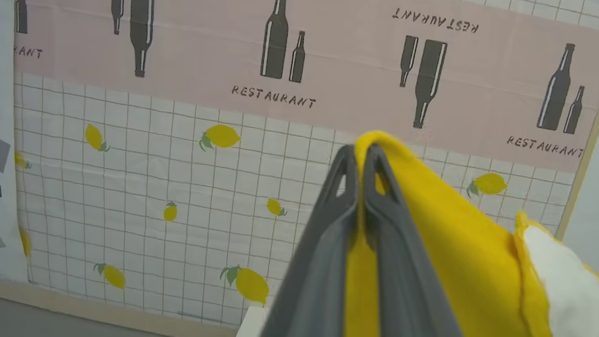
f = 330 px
Taking depth into account, the spot at pixel (532,152) and the upright printed panel @ (295,38) are 54.9 cm apart.
Behind the upright printed panel @ (295,38), at a greater camera distance, sits the spot at pixel (236,212), by 13.5 cm.
The camera is separated from the spot at pixel (155,24) by 64.3 cm.
